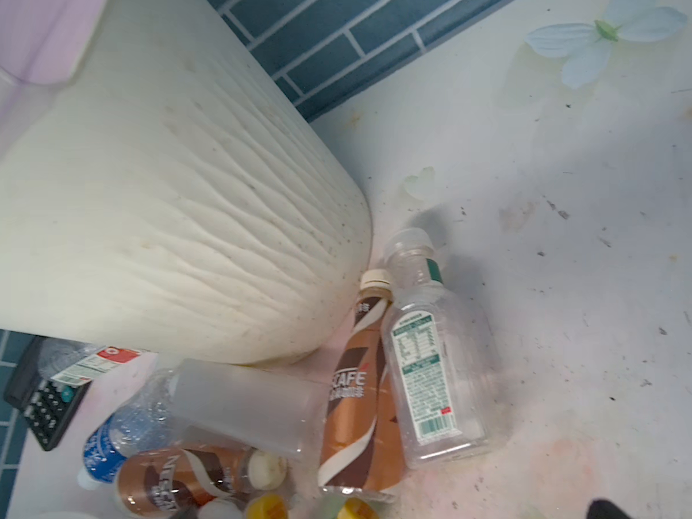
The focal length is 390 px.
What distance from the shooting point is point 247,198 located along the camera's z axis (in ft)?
0.858

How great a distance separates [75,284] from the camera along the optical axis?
0.731 feet

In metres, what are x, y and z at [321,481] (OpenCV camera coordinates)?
(-0.015, 0.139, 0.249)

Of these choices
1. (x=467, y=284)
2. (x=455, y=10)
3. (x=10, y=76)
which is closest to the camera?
(x=10, y=76)

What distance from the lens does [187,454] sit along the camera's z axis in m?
0.355

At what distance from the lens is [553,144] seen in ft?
1.021

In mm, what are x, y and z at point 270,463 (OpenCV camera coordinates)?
(-63, 164, 326)

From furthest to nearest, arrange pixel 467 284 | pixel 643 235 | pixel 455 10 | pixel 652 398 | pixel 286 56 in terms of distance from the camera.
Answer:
pixel 286 56
pixel 455 10
pixel 467 284
pixel 643 235
pixel 652 398

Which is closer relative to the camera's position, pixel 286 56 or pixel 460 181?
pixel 460 181

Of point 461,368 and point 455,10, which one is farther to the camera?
point 455,10

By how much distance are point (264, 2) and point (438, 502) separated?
18.44 inches

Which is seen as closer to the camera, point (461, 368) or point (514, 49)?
point (461, 368)

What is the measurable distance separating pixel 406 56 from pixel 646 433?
43.9 centimetres

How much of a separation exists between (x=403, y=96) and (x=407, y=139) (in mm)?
57

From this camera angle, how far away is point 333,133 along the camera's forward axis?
0.484 meters

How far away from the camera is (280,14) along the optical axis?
0.449m

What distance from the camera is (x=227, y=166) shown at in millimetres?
249

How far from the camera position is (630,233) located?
9.93 inches

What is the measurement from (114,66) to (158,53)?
0.084 ft

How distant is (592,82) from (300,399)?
1.099 ft

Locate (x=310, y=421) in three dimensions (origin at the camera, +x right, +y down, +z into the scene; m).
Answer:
(-0.025, 0.115, 0.286)

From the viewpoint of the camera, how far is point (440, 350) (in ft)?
0.780

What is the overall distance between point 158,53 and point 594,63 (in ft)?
1.048
